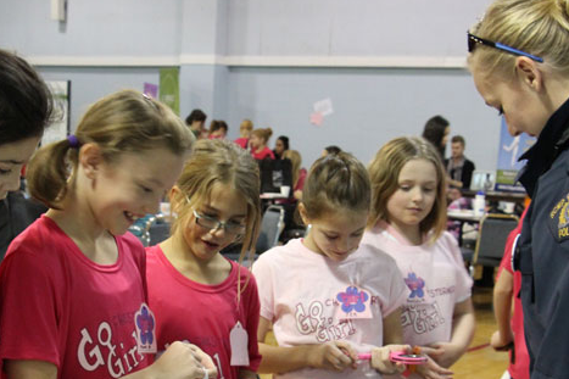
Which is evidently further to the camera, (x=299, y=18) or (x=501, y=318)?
(x=299, y=18)

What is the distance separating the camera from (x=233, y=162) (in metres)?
1.94

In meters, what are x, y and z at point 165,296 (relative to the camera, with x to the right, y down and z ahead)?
(-0.27, 0.24, 1.90)

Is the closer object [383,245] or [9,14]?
[383,245]

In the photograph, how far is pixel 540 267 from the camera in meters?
1.21

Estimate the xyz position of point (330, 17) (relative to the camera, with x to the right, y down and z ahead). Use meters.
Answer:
(0.58, -2.17, 11.06)

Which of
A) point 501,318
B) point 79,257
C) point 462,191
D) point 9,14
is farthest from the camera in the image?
point 9,14

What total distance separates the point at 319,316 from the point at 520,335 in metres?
0.65

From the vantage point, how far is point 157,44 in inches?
488

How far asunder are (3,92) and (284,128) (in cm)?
1027

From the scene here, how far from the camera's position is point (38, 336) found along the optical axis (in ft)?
4.41

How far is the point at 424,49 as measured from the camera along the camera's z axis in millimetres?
10442

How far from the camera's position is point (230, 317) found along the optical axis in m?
1.97

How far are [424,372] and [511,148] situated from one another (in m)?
7.46

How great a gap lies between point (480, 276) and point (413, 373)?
707cm

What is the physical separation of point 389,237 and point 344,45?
8.52 metres

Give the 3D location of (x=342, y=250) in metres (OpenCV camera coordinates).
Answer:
(0.16, 0.17, 2.37)

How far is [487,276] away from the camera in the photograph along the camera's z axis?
29.4ft

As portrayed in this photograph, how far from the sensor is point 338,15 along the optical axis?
1101 cm

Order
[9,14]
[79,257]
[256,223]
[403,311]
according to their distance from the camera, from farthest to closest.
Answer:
[9,14] → [403,311] → [256,223] → [79,257]

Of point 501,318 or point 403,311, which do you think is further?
point 501,318

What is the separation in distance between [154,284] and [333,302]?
608 mm

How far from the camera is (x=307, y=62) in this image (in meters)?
11.2
